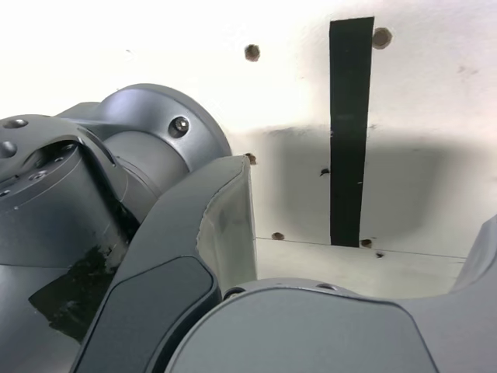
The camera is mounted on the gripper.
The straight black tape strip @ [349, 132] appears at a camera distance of 0.174 metres.
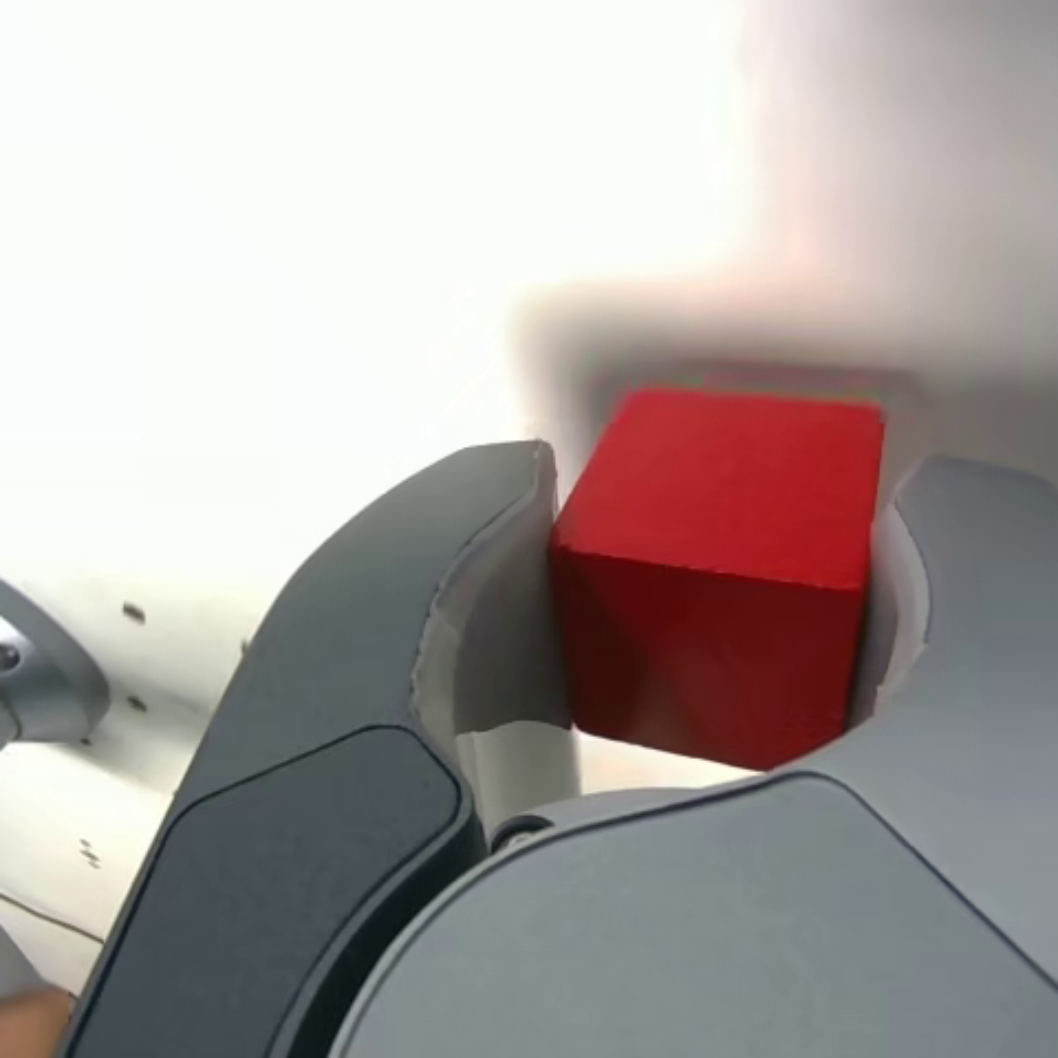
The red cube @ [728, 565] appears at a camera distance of 0.100 metres.
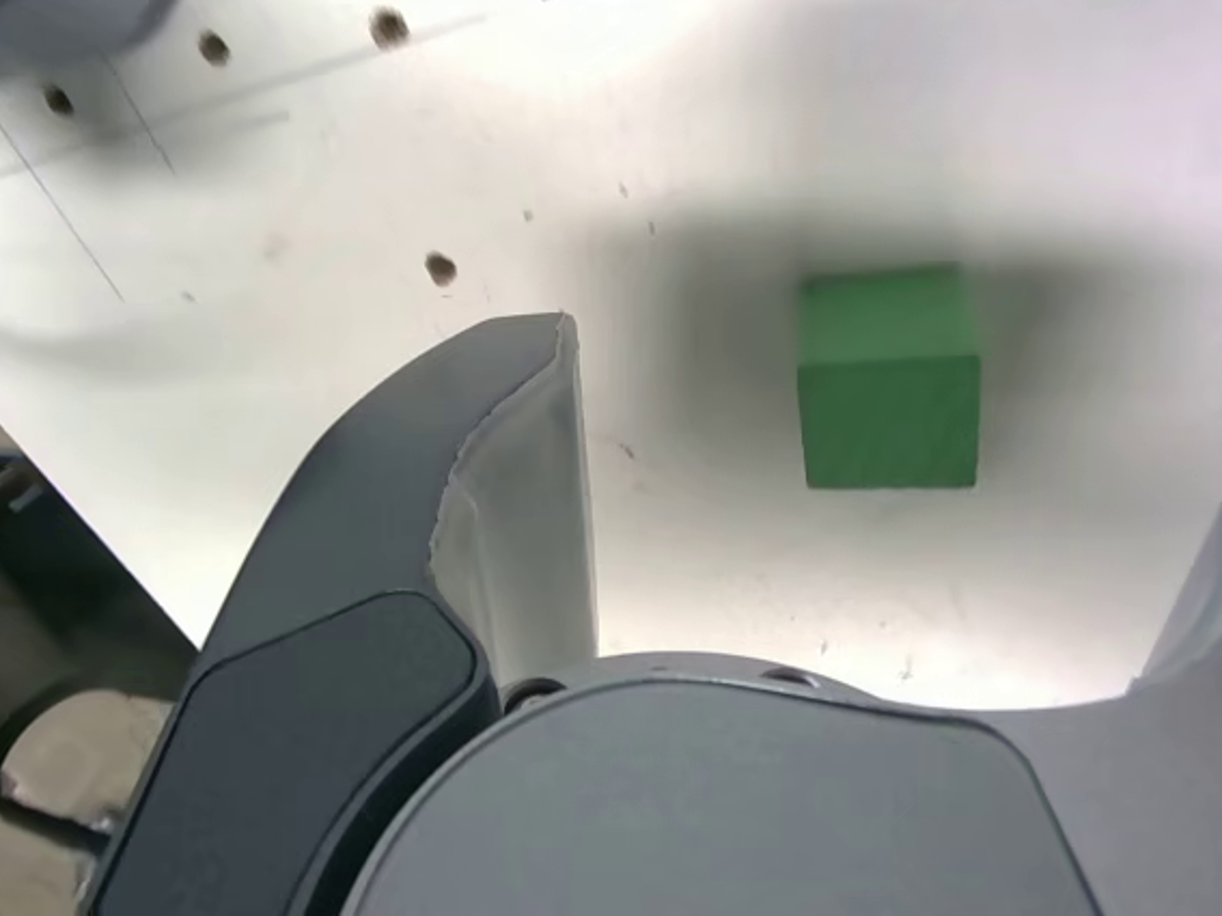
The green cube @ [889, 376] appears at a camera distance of 0.180 metres.
